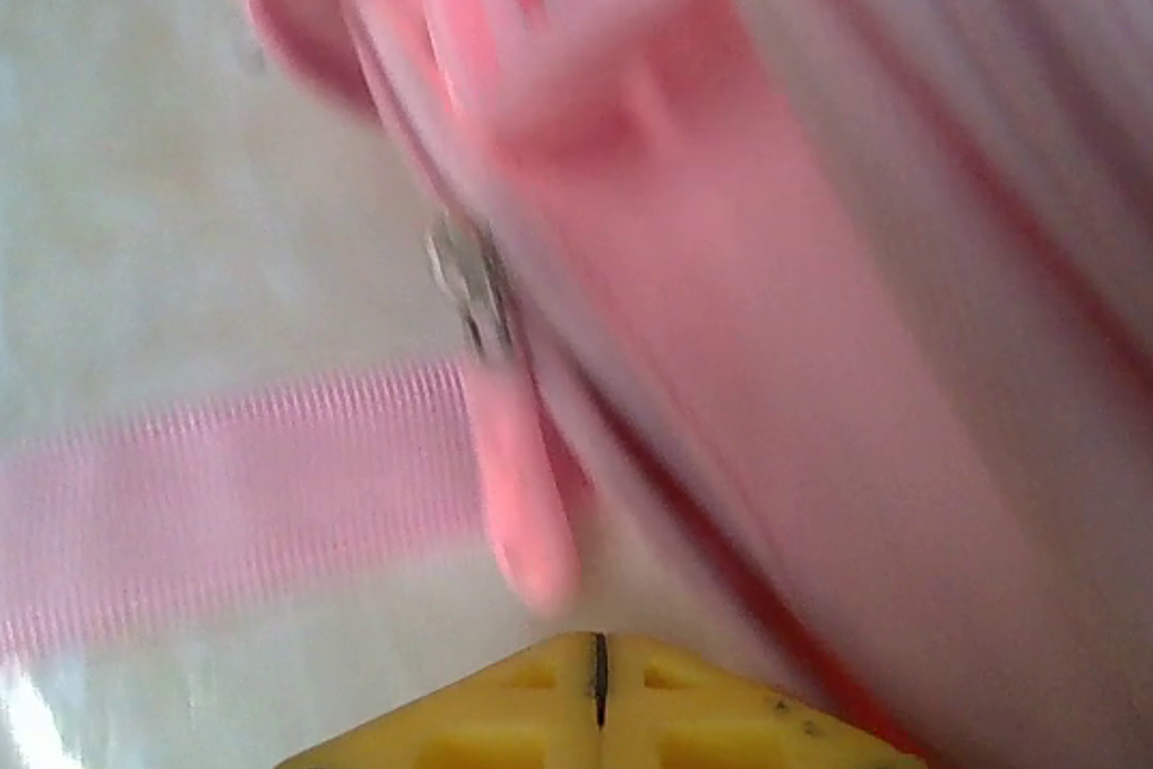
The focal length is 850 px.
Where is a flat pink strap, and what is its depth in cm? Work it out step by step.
Pixel: (170, 503)
Edges: (158, 416), (206, 612)
Apparent size = √((206 − 158)² + (612 − 416)²) = 202 px
Physical size ≈ 2.7 cm
Distance = focal length × physical size / apparent size = 850 × 2.7 / 202 = 11.4 cm
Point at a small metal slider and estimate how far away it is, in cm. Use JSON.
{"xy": [473, 282], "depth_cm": 11.8}
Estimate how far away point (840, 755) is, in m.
0.066
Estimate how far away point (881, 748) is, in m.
0.066
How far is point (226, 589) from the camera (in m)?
0.107
